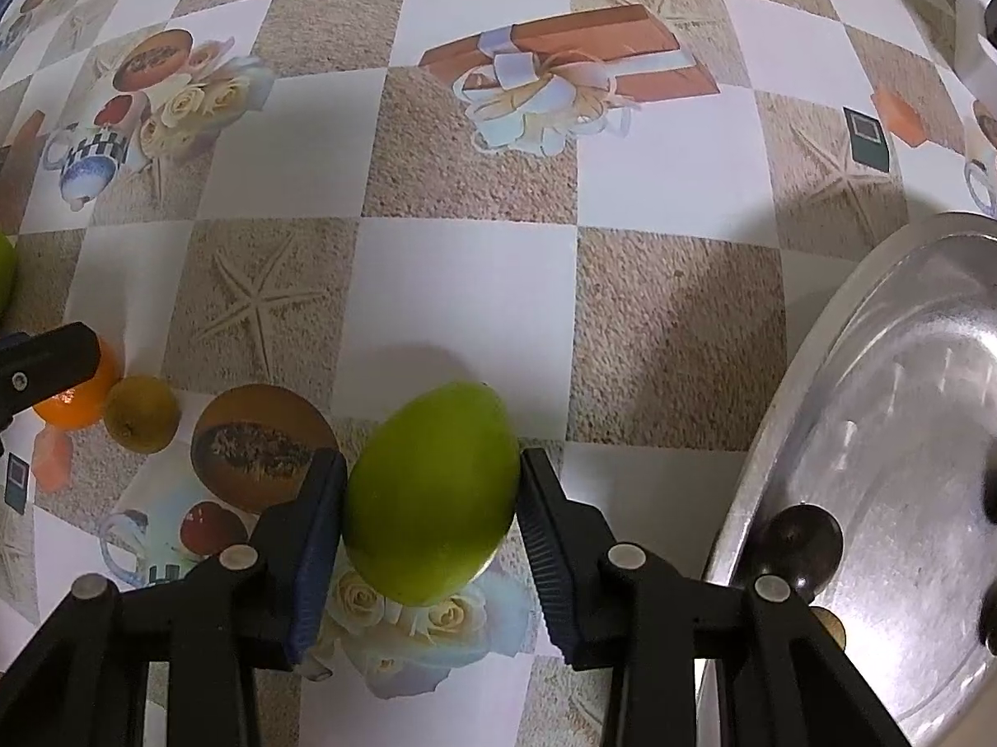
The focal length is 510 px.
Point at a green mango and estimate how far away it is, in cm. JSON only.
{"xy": [429, 497], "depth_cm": 9.4}
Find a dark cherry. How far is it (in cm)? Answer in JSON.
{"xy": [800, 545], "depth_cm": 9.0}
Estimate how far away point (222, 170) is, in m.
0.17
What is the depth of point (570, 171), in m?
0.14
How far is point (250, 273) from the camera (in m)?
0.16
